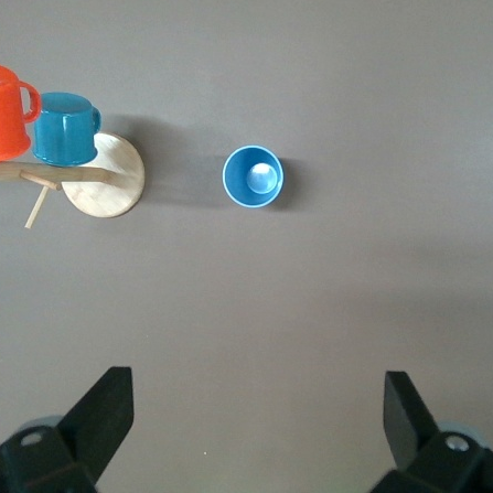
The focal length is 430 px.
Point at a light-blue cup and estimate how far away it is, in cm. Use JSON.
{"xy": [253, 172], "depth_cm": 62.9}
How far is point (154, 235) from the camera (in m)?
0.672
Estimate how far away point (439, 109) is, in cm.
62.6
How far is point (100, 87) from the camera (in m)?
0.651
